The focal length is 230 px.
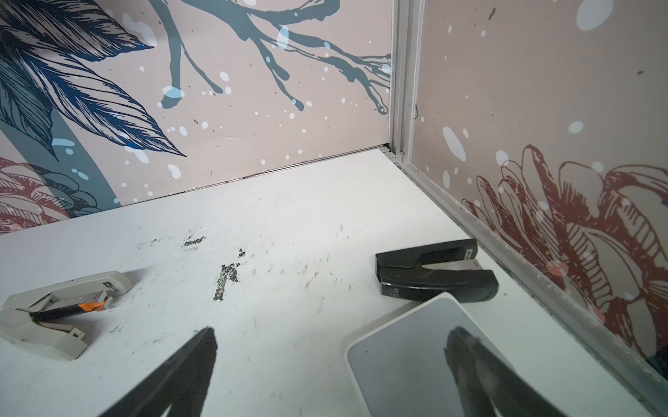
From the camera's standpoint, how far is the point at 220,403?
178 mm

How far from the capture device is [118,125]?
0.396m

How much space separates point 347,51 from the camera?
42.3 cm

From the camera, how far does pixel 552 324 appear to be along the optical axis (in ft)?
0.643

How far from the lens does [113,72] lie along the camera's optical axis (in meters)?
0.361

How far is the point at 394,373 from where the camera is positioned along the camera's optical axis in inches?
6.39

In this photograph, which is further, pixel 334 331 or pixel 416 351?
pixel 334 331

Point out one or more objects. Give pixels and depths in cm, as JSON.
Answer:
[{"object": "black stapler", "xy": [433, 275], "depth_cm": 21.2}, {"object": "grey stapler", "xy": [54, 310], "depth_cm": 23.1}]

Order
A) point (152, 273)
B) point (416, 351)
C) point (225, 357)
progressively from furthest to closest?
point (152, 273), point (225, 357), point (416, 351)

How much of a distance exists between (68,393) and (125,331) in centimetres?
4.9

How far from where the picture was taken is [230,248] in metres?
0.305

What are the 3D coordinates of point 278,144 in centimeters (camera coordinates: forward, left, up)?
(47.9, 10.8, 11.9)

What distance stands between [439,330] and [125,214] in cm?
48.3

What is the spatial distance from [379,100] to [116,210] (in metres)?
0.524

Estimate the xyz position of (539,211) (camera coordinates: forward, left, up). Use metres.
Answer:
(0.269, -0.240, -0.005)

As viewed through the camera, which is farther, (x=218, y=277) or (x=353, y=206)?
(x=353, y=206)

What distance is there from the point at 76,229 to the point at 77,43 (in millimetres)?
259

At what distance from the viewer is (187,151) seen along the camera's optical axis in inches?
17.41
